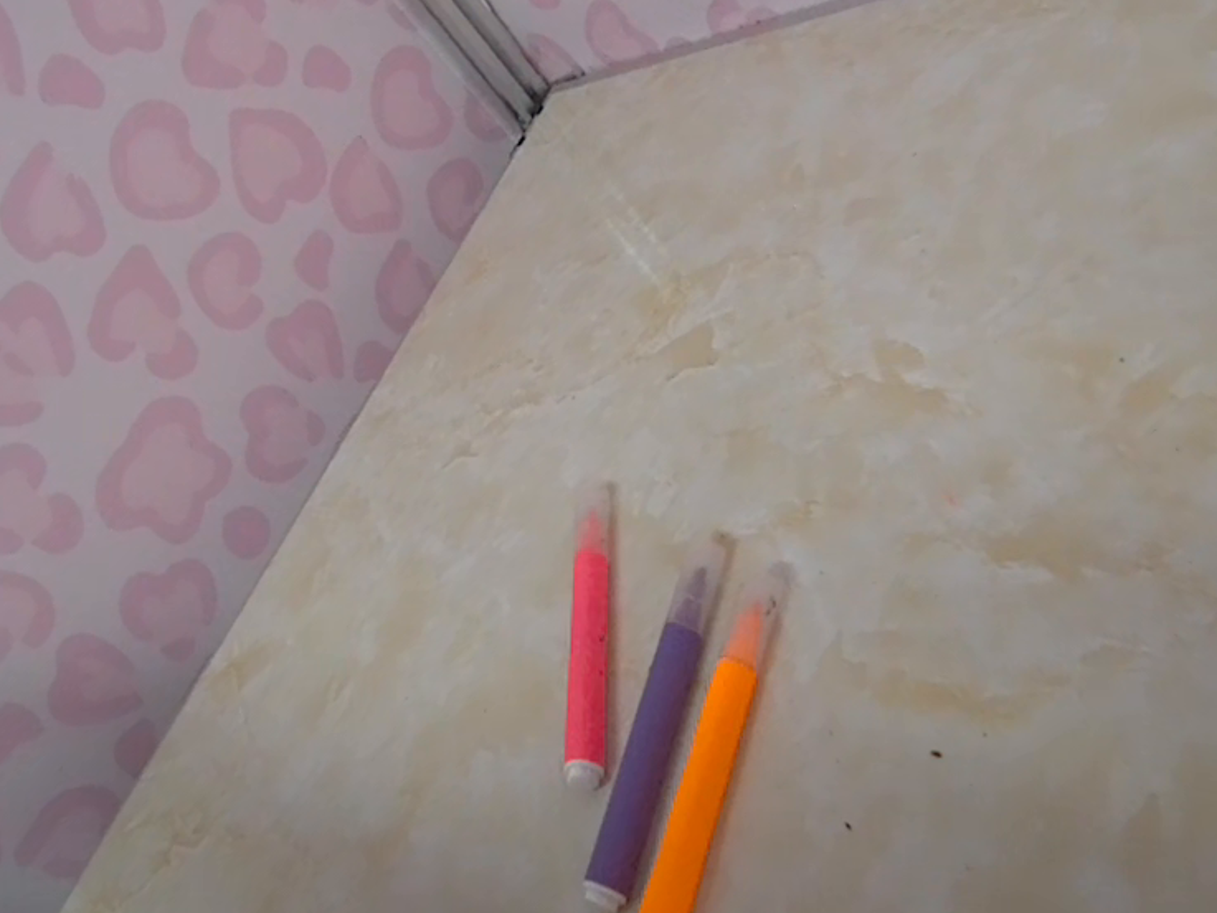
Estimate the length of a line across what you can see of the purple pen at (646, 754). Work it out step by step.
Real size: about 13.1 cm
Edge pixels: (603, 908), (706, 548)
Apparent size = sqrt((706 - 603)^2 + (908 - 548)^2) = 374 px
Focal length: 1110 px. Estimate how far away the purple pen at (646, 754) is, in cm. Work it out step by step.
Distance = focal length * real size / apparent size = 1110 * 13.1 / 374 = 38.9 cm
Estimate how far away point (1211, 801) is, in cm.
28.1
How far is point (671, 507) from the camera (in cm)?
47.5
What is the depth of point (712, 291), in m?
0.54
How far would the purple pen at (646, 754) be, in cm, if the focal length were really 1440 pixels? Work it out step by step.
Distance = focal length * real size / apparent size = 1440 * 13.1 / 374 = 50.4 cm
